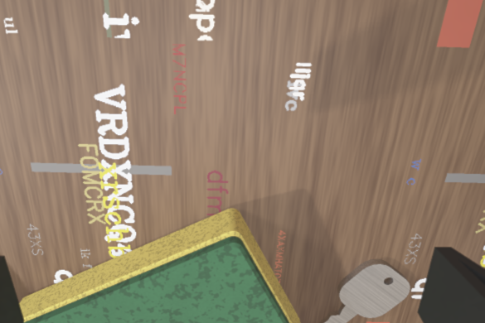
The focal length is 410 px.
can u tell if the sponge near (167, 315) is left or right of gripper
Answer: Left
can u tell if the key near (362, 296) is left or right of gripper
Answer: Right
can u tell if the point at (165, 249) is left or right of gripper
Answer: Left
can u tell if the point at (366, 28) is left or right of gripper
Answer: Right
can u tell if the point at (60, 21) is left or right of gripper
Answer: Left
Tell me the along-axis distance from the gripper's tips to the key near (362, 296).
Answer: 0.066 m
